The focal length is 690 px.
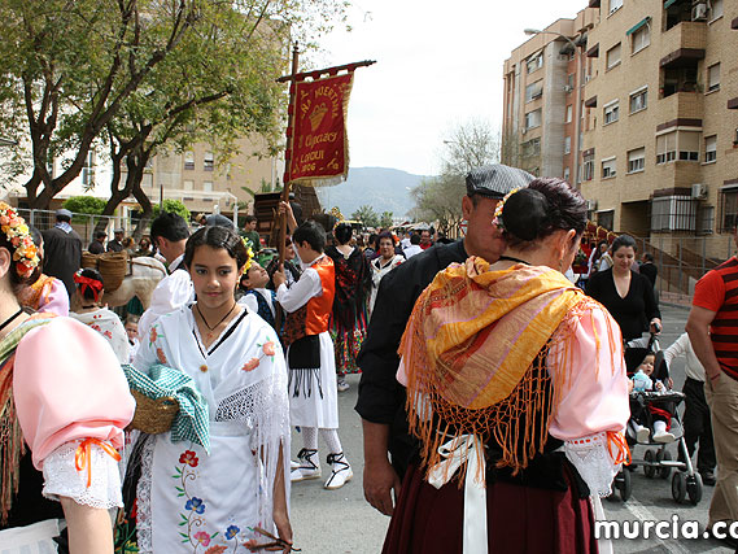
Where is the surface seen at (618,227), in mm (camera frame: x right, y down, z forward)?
(12088, -2392, 33577)

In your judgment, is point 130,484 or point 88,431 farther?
point 130,484

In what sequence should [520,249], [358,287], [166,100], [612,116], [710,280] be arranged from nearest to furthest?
[520,249], [710,280], [358,287], [166,100], [612,116]

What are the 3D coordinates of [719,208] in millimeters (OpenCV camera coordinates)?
(13605, -2671, 26848)

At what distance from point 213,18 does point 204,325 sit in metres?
13.7

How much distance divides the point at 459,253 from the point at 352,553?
2.31m

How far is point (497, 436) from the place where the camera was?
2.14 m

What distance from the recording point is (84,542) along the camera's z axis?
5.53 ft

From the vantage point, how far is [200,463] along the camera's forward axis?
9.85ft

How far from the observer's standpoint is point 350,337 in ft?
27.9

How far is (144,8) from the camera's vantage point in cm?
1586

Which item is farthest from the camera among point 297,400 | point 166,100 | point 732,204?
point 732,204

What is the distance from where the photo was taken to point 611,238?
68.3ft

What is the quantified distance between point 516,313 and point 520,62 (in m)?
57.7

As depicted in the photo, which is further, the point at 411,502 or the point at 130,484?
the point at 130,484

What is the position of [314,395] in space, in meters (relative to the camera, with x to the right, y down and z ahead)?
(-0.45, 0.98, 5.75)

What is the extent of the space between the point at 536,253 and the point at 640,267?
1157 cm

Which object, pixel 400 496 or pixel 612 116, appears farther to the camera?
pixel 612 116

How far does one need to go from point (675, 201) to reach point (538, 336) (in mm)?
29531

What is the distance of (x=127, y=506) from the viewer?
310 centimetres

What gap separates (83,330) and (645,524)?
3.96 metres

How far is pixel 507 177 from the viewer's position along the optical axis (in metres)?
2.74

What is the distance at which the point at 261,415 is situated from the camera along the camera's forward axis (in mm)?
3128
